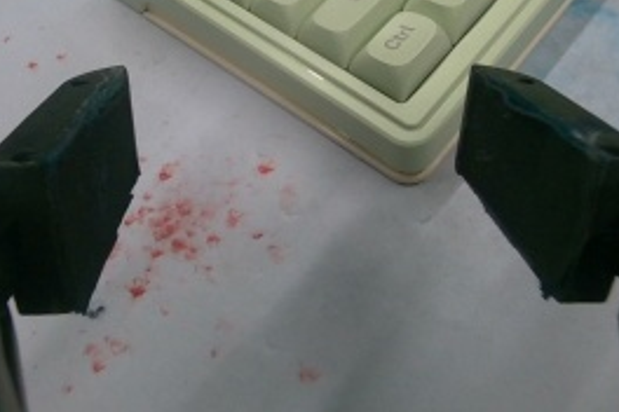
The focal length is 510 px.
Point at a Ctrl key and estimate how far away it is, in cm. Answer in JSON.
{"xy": [409, 47], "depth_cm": 13.0}
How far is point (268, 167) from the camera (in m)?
0.154
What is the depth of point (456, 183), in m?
0.139
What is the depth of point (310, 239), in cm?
14.0
